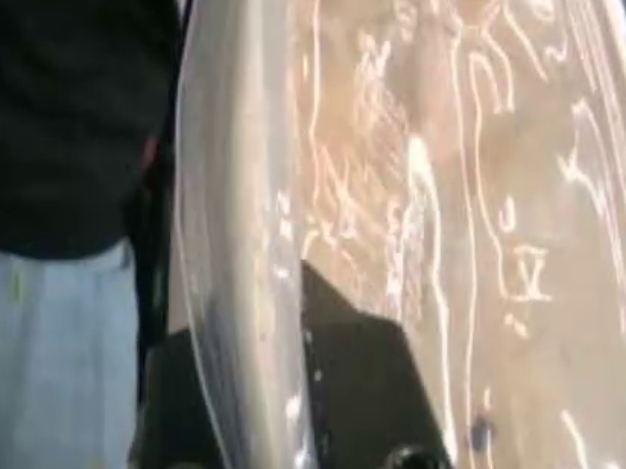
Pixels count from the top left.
pixel column 17, row 443 depth value: 73.5 centimeters
measured depth of pixel column 84, row 31: 65.0 centimeters
pixel column 56, row 360 observed depth: 73.9 centimeters
distance from camera to pixel column 82, row 9: 64.2 centimeters
pixel column 81, row 61 distance from lens: 66.1 centimeters
distance from pixel column 81, row 61 to pixel column 84, row 141: 6.1 centimeters
pixel column 84, row 141 camera depth: 69.1 centimeters
